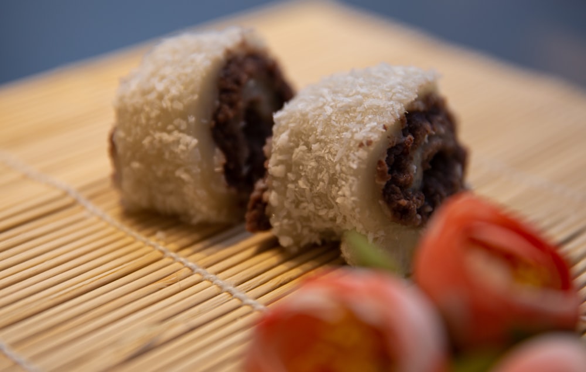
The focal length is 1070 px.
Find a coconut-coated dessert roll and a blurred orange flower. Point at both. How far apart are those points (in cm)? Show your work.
Coconut-coated dessert roll: at (359, 162), depth ~ 22.7 cm
Blurred orange flower: at (493, 275), depth ~ 18.2 cm
Offset in the image plane ~ 2.8 cm
Depth offset = 22.7 - 18.2 = 4.5 cm
Straight-line distance = sqrt(offset in the image plane**2 + depth offset**2) = sqrt(2.8**2 + 4.5**2) = 5.3 cm
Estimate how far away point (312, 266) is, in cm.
24.6
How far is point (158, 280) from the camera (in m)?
0.239
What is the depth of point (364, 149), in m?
0.227
